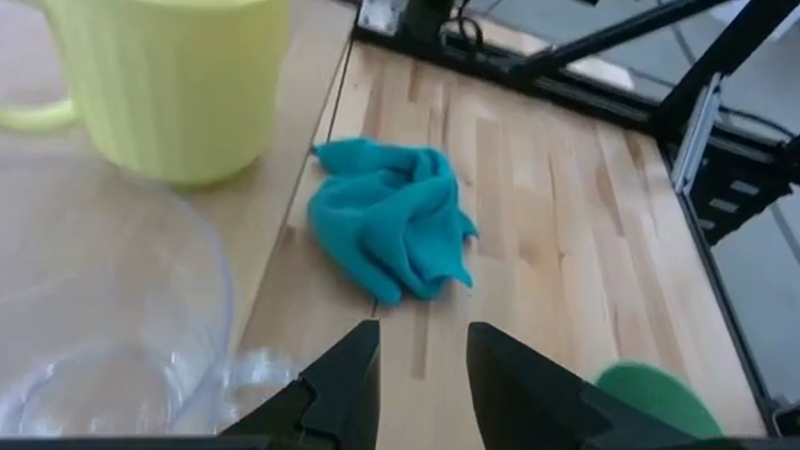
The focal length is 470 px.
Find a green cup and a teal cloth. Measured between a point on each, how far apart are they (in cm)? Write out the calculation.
Green cup: at (638, 383), depth: about 26.1 cm
Teal cloth: at (389, 224), depth: about 36.0 cm
Gap in the image plane: about 16.8 cm
Depth gap = 36.0 - 26.1 = 9.9 cm
Total distance = sqrt(gap in the image plane^2 + depth gap^2) = sqrt(16.8^2 + 9.9^2) = 19.5 cm
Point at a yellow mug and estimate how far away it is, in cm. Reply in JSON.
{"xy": [170, 55], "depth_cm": 15.5}
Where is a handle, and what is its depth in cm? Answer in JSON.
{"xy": [48, 118], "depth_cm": 18.1}
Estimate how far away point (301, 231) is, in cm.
40.0
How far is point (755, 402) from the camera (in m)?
0.42
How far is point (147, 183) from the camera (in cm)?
20.8
